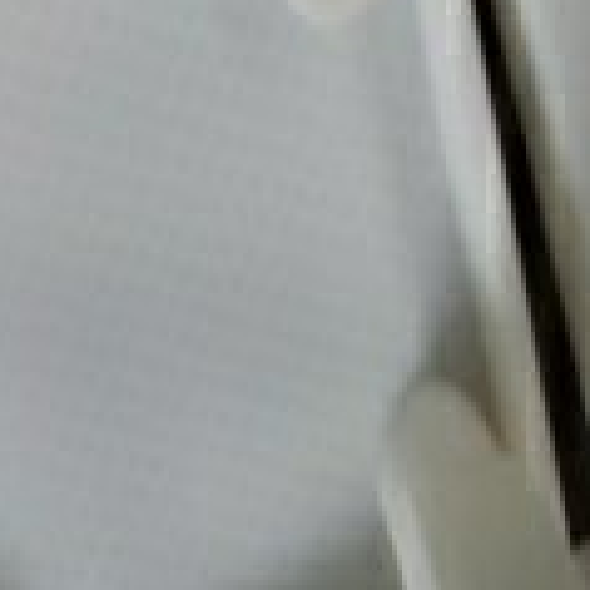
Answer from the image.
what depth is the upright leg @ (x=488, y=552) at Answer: Its depth is about 18.9 cm.
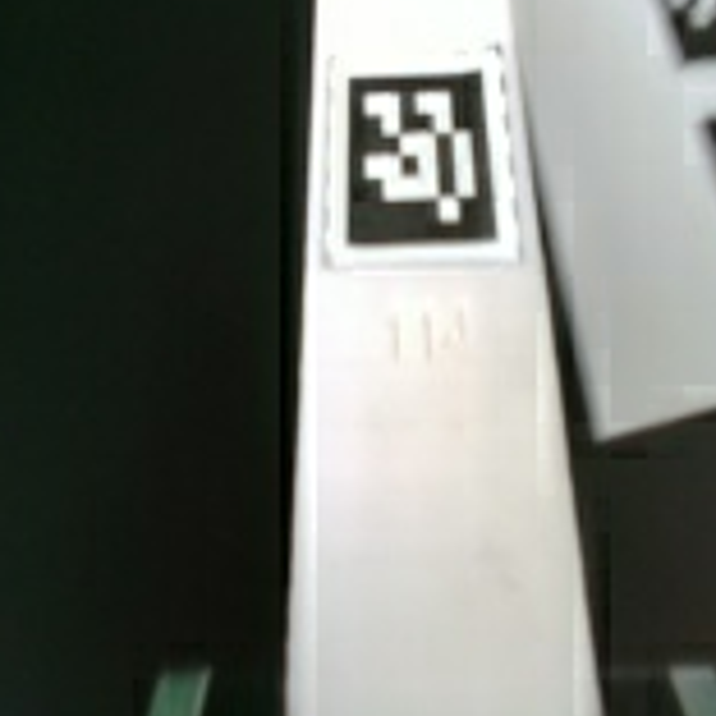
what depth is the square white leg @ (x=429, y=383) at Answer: Its depth is about 8.2 cm.
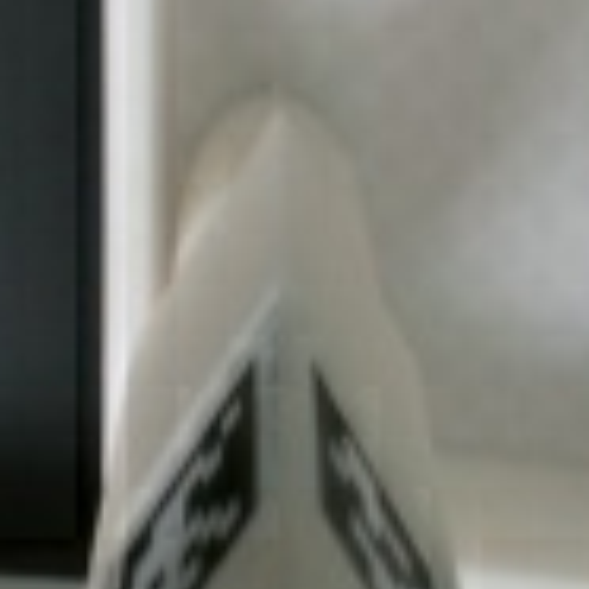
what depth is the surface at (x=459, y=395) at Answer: Its depth is about 17.8 cm.
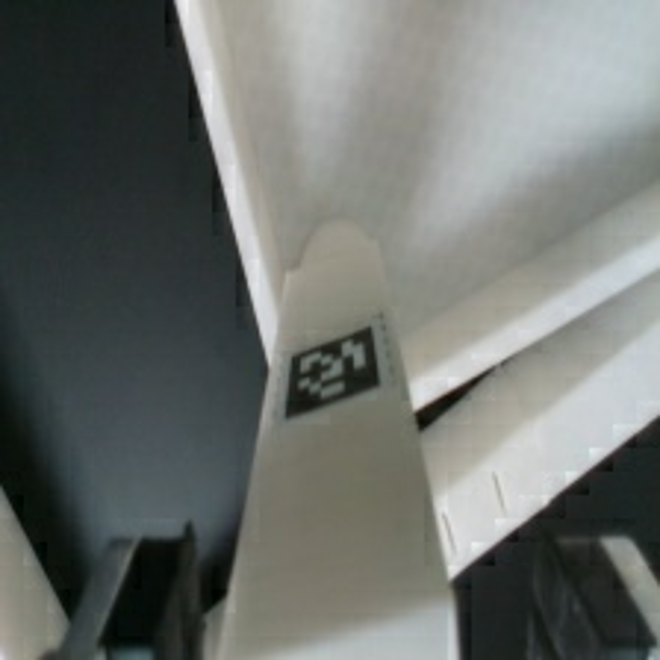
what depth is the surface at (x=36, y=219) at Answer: Its depth is about 18.0 cm.
